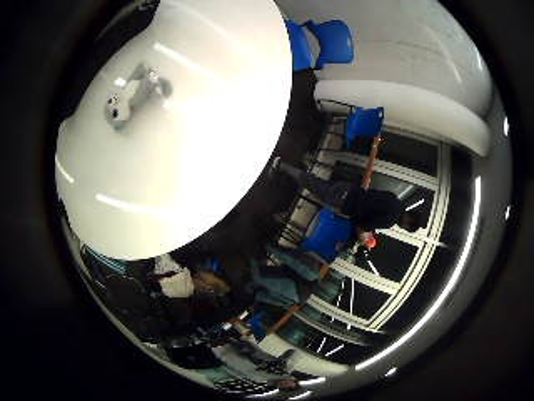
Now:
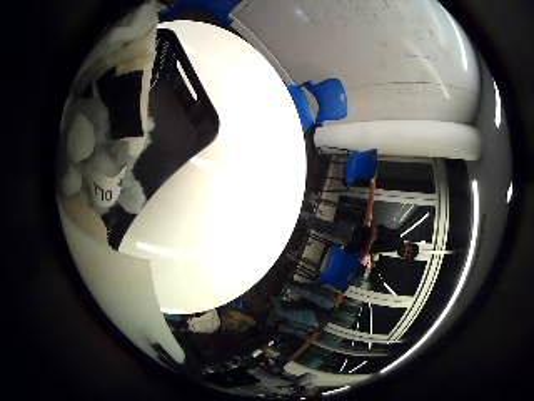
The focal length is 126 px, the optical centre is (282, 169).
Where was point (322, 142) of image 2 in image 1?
[323, 95]
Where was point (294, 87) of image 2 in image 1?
[293, 25]
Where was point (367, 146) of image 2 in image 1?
[372, 105]
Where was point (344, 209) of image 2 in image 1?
[340, 172]
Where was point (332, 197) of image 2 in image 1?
[329, 161]
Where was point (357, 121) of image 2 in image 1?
[364, 78]
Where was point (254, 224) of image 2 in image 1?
[195, 130]
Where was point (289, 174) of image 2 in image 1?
[262, 78]
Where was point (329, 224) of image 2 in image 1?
[321, 183]
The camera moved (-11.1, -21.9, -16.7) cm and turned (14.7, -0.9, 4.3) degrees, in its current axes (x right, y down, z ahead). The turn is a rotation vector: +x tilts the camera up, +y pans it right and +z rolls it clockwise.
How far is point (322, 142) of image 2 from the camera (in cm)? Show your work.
Same point in image 1: (323, 95)
Lens distortion: too large to triangulate
Depth by eye ≈ 210.2 cm
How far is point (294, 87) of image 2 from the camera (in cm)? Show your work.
Same point in image 1: (293, 25)
Lens distortion: too large to triangulate
Depth by eye ≈ 110.9 cm
